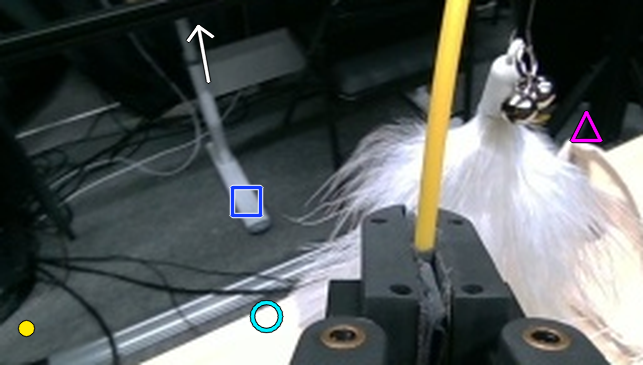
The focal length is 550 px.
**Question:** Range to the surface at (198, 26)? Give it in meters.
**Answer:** 1.84

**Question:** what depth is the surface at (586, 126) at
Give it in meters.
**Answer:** 1.65

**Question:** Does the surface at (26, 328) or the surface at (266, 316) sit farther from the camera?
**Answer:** surface at (26, 328)

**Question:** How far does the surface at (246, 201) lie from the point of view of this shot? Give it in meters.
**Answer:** 1.70

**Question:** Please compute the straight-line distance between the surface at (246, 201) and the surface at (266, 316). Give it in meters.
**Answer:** 1.16

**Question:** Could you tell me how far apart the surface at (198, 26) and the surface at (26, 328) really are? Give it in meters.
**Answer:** 1.04

